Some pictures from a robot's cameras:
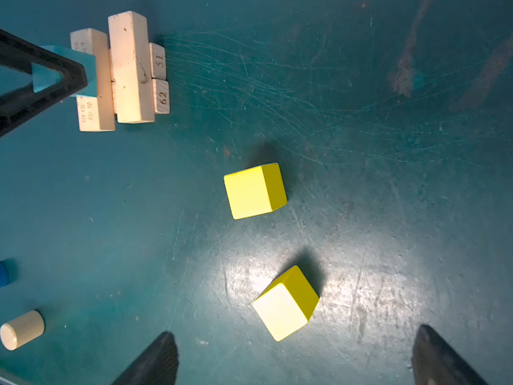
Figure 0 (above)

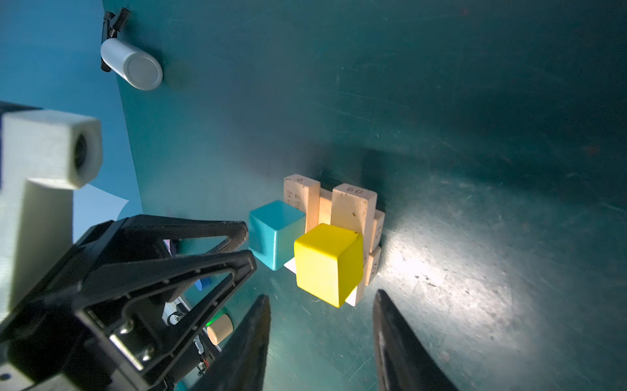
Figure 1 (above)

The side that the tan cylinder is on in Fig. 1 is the left.
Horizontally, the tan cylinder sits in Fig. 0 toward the left.
